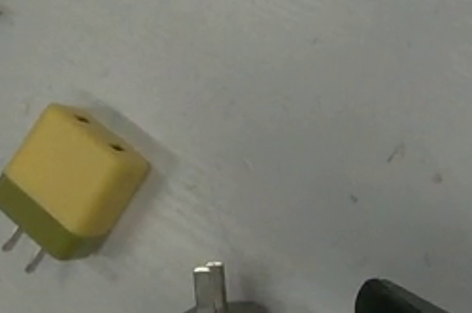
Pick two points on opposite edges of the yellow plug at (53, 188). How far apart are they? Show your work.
Actual span ≈ 4.4 cm
Opposite edges: (12, 161), (113, 228)
Span in pixels = √((113 - 12)² + (228 - 161)²) = 121 px
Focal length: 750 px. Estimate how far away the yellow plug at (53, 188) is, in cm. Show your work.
Depth = focal length × actual span / span in pixels = 750 × 4.4 / 121 = 27.3 cm
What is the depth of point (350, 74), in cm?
24.7
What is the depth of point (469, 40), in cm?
23.2
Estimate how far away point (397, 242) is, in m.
0.24
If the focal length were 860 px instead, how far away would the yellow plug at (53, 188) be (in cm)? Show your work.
Depth = focal length × actual span / span in pixels = 860 × 4.4 / 121 = 31.3 cm
